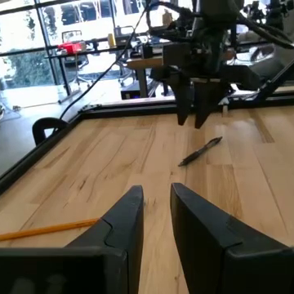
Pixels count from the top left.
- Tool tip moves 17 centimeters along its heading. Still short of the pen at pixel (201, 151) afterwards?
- yes
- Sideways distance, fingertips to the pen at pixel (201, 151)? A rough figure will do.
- 12 centimeters right
